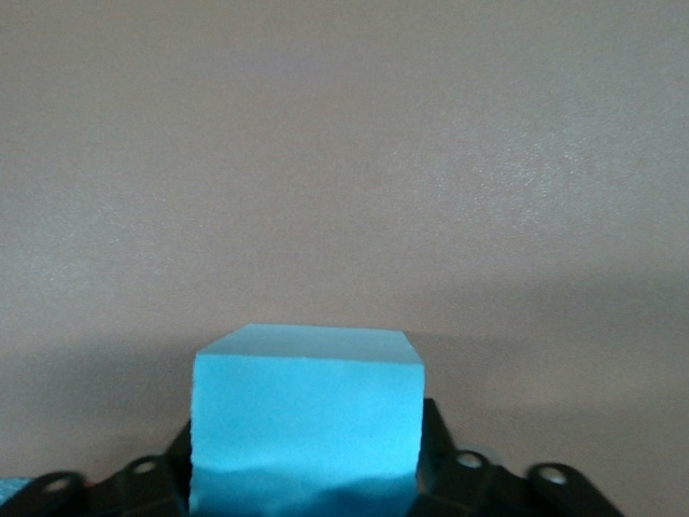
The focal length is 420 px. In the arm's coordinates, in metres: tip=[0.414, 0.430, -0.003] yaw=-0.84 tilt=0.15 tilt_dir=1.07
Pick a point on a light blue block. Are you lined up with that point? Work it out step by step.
Light blue block: pixel (307, 411)
Going straight down, the gripper lands at: (319, 411)
Error right in the image ≈ 0.003 m
Error up in the image ≈ 0.020 m
Image right, in the arm's axes = (cos(yaw), sin(yaw)) = (cos(-0.84), sin(-0.84)) = (0.667, -0.745)
Image up, in the arm's axes = (-sin(yaw), cos(yaw)) = (0.745, 0.667)
Move = error right × image right + error up × image up = 0.003 × (0.667, -0.745) + 0.020 × (0.745, 0.667) = (0.017, 0.011) m
Target = tip + move = (0.414, 0.430) + (0.017, 0.011) = (0.431, 0.441) m
Length of the move = √(0.017² + 0.011²) = 0.02025 m
Lined up (within 0.02 m)? 0.02025 ≥ 0.02, so no
